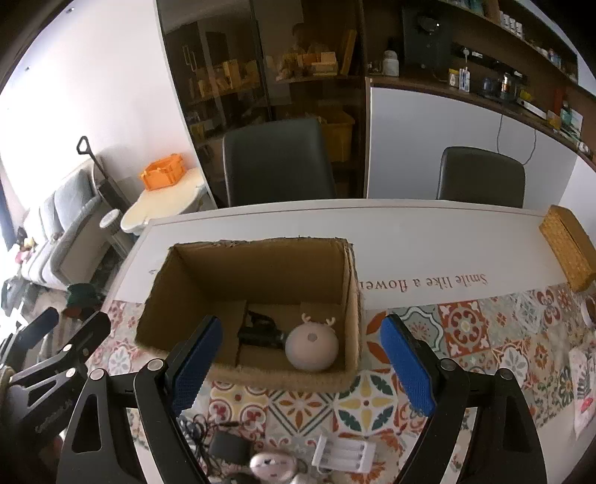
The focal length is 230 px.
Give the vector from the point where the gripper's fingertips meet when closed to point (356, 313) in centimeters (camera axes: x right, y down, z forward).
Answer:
(4.7, 1.3, 6.4)

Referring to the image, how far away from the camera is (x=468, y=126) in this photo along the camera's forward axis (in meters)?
0.67

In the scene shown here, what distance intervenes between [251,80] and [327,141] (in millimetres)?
475

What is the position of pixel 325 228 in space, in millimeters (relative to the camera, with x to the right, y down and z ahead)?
(51, -59, 488)

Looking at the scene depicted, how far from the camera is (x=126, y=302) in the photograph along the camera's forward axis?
411 millimetres

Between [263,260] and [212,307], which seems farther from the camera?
[212,307]

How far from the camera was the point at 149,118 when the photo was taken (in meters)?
1.11

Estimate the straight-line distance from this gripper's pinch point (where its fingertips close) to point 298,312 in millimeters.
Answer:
232

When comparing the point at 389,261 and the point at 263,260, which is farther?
the point at 389,261

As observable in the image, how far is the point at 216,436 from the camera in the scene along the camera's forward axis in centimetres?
21.9

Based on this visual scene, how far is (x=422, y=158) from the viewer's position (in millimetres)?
840

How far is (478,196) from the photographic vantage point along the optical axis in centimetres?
50.2

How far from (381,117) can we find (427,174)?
1.127 ft

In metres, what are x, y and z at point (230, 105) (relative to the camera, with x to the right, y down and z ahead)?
(-0.333, -0.706, 0.871)

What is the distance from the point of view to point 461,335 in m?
0.29

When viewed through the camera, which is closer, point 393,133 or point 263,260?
point 263,260

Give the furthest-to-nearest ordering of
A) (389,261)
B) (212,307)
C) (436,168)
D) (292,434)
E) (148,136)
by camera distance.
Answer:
(148,136)
(436,168)
(389,261)
(212,307)
(292,434)

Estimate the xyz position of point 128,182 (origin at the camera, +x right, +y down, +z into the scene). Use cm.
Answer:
(-148.0, -63.4, 147.4)

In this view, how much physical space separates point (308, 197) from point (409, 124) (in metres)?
0.53

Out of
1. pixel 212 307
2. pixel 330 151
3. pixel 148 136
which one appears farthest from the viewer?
pixel 148 136

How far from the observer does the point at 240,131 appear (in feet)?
2.39

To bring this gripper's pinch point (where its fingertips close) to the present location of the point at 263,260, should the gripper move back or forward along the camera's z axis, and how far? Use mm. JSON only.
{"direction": "forward", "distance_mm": 150}

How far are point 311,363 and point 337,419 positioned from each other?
92 mm

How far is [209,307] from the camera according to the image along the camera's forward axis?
0.36 metres

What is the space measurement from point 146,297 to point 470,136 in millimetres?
1281

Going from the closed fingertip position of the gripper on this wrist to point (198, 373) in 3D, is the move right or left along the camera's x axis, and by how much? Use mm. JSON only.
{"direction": "left", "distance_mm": 44}

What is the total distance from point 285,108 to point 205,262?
0.93 metres
